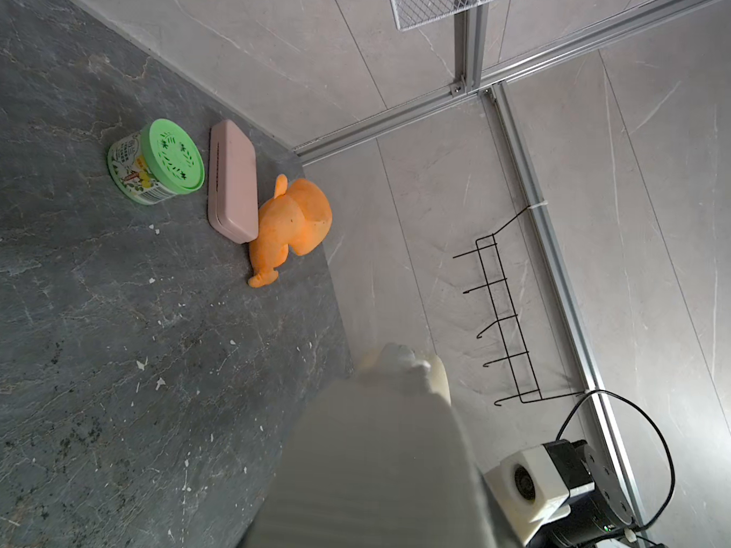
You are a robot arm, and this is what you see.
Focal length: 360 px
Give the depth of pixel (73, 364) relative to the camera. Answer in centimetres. 27.4 centimetres
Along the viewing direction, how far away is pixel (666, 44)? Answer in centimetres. 69.2 centimetres
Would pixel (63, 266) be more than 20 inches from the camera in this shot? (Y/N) N
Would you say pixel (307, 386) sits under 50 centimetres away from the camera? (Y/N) N
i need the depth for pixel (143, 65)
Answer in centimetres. 42.1 centimetres
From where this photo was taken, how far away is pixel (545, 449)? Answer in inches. 9.4 inches
